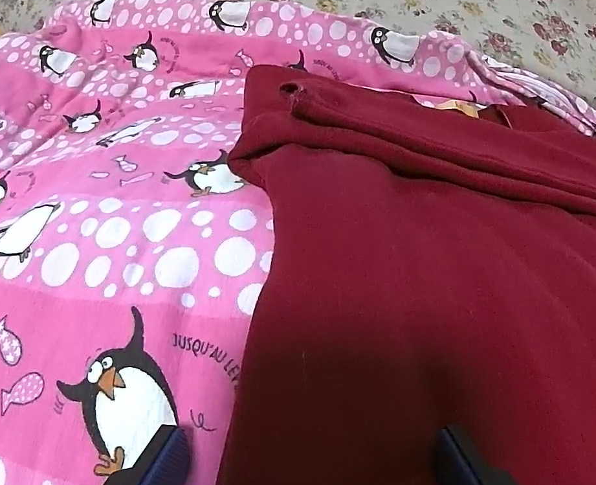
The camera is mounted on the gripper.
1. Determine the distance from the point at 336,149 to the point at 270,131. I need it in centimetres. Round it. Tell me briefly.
Roughly 4 cm.
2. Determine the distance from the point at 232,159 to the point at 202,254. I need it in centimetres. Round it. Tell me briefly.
Roughly 8 cm.
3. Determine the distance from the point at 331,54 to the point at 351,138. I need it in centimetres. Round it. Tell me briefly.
Roughly 25 cm.
